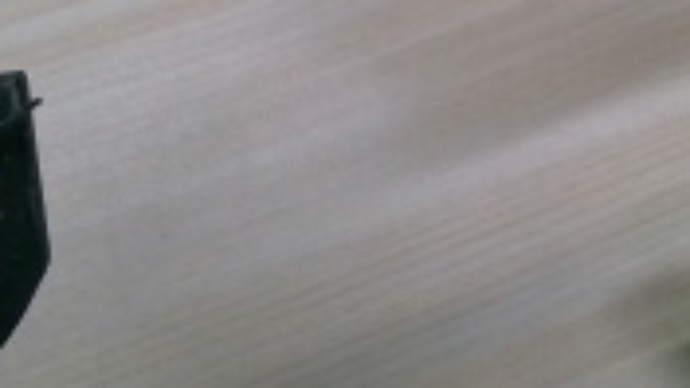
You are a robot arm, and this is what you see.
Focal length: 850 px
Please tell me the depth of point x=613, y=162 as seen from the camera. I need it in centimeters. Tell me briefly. Seen from the camera, point x=613, y=162 lies at a depth of 17.3 centimetres.
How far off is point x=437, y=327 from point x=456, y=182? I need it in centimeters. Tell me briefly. Between point x=456, y=182 and point x=437, y=327, the distance is 2.9 centimetres.
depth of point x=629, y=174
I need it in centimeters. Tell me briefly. Measured from the camera, point x=629, y=174 is 17.2 centimetres away.
